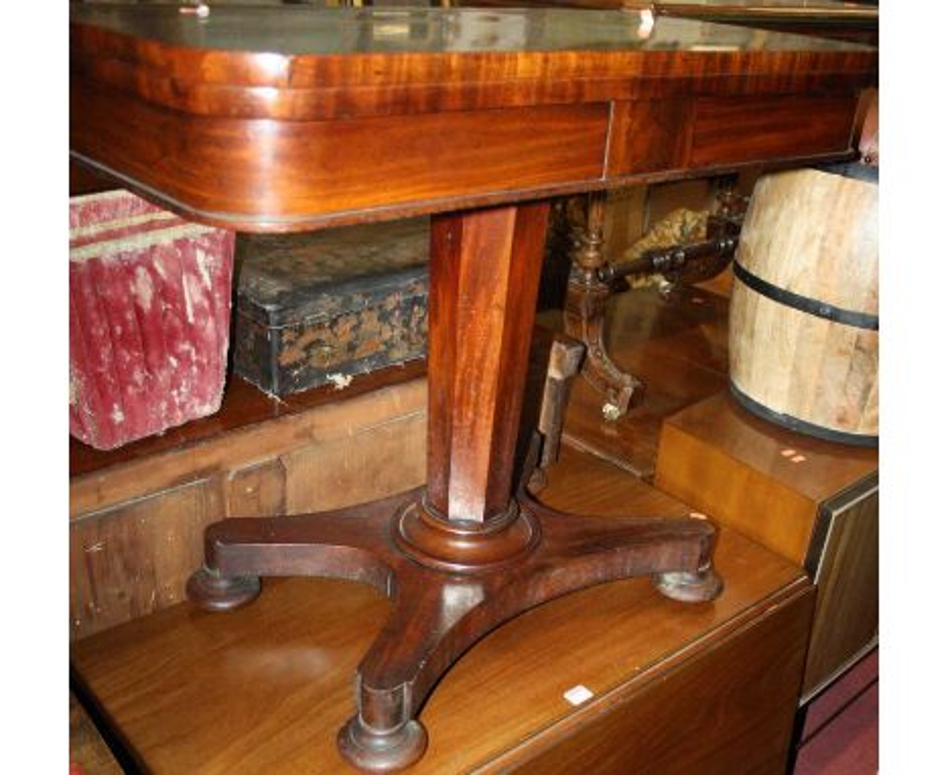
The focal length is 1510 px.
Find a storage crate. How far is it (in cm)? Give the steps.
Position in the image: (329, 303)
Edge pixels: (234, 339), (427, 268)
Apparent span = sqrt((427 - 234)^2 + (339 - 268)^2) = 206 px
Real span ≈ 29.3 cm
Depth = focal length * real span / apparent span = 1510 * 29.3 / 206 = 214.8 cm
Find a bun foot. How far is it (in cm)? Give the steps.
Position in the image: (220, 589)
Edge pixels: (185, 589), (258, 591)
Apparent span = sqrt((258 - 185)^2 + (591 - 589)^2) = 73 px
Real span ≈ 9.6 cm
Depth = focal length * real span / apparent span = 1510 * 9.6 / 73 = 198.6 cm
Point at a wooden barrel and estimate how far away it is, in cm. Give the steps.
Position in the image: (808, 303)
Edge pixels: (808, 433), (810, 171)
Apparent span = sqrt((810 - 808)^2 + (433 - 171)^2) = 262 px
Real span ≈ 38.3 cm
Depth = focal length * real span / apparent span = 1510 * 38.3 / 262 = 220.7 cm
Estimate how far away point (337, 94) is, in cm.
141.1
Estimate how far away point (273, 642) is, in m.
1.940
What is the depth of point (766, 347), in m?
2.279
